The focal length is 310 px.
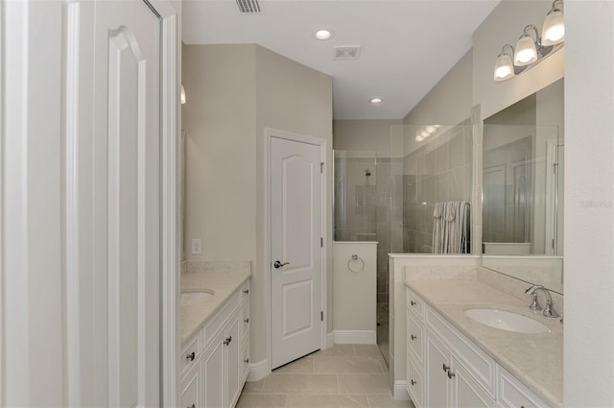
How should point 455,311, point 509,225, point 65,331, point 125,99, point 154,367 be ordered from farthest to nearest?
point 509,225, point 455,311, point 154,367, point 125,99, point 65,331

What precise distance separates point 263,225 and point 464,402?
185cm

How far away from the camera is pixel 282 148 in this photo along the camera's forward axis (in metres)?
2.89

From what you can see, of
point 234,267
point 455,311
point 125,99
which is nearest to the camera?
point 125,99

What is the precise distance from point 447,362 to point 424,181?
1.60 meters

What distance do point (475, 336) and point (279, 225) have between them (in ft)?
6.11

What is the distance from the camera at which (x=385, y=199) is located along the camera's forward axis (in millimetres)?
3625

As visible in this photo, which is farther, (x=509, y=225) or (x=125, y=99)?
(x=509, y=225)

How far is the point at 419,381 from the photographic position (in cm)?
206

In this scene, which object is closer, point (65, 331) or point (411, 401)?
point (65, 331)

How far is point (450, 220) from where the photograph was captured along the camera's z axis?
266 cm

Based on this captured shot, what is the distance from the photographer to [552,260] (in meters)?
1.66

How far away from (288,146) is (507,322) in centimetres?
213

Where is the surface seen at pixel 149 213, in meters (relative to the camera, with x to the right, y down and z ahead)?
(-0.47, 0.03, 0.94)

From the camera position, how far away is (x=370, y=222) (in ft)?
12.1

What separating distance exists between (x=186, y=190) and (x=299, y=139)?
1145 mm

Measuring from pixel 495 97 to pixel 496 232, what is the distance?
95 centimetres

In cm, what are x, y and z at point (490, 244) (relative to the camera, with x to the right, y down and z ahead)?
(133, 29, 226)

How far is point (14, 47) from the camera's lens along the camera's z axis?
502 mm

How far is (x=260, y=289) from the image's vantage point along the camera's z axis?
2.73 metres

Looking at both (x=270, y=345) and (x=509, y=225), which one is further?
(x=270, y=345)

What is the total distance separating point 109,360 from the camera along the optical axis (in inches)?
29.8

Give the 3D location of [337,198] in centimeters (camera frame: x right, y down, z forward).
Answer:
(35, -7, 356)
